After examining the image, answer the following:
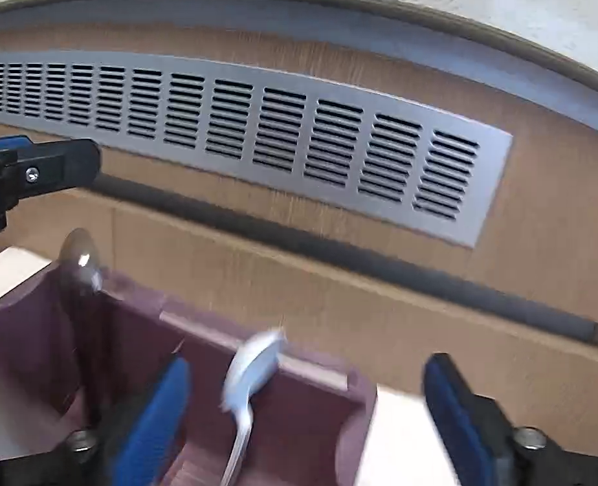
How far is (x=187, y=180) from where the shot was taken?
290 millimetres

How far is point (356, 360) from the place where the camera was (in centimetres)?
30.3

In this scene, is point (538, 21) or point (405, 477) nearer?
point (538, 21)

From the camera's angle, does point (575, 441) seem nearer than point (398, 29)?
No

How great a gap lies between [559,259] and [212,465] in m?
0.262

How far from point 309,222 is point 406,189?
0.231ft

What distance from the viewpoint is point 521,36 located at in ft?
0.559

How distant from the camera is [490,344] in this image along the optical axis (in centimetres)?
26.7

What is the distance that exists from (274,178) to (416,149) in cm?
9.6

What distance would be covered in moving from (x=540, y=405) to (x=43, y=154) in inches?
14.62

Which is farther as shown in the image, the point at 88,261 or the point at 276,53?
the point at 276,53

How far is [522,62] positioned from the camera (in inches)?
7.62

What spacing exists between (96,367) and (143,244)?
15.1 centimetres

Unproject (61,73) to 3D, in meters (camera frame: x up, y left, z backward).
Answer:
(0.153, 0.212, -0.288)

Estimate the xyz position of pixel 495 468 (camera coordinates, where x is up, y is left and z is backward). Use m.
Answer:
(-0.047, -0.041, -0.066)

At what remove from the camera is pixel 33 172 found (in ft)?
0.372

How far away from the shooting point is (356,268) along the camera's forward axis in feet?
0.947

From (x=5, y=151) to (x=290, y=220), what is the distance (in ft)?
0.652

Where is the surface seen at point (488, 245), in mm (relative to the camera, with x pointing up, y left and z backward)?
(-1, -125, -243)

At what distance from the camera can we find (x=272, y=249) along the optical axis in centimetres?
30.1

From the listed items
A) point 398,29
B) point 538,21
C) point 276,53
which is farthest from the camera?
point 276,53

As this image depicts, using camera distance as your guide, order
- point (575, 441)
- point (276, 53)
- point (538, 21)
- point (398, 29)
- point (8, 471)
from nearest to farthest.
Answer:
1. point (8, 471)
2. point (538, 21)
3. point (398, 29)
4. point (276, 53)
5. point (575, 441)

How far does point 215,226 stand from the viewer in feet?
1.019
